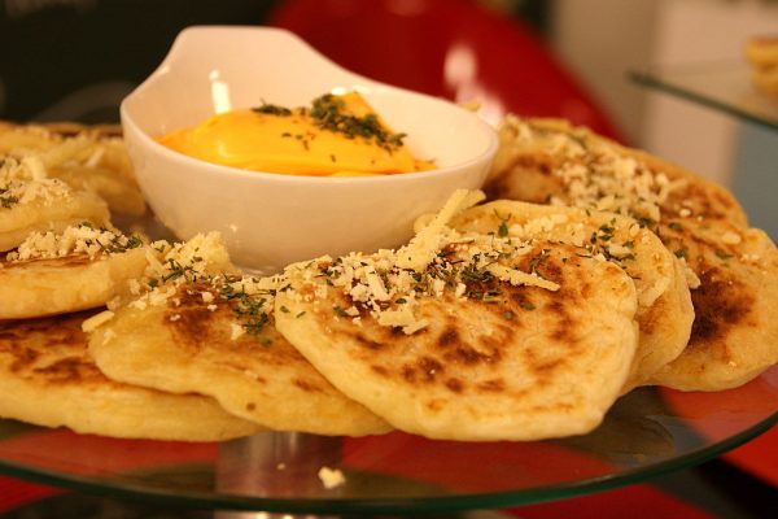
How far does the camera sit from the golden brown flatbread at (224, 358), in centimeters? It's about 36.1 cm away.
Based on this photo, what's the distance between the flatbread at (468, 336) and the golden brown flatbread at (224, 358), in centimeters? Roughly 6.0 cm in a straight line.
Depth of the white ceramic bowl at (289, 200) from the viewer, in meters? I'd say 0.422 m.
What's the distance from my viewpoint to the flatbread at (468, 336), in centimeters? Roughly 37.5 cm.
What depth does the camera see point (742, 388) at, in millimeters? It's about 388 mm away.
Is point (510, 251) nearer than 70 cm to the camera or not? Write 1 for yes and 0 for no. 1
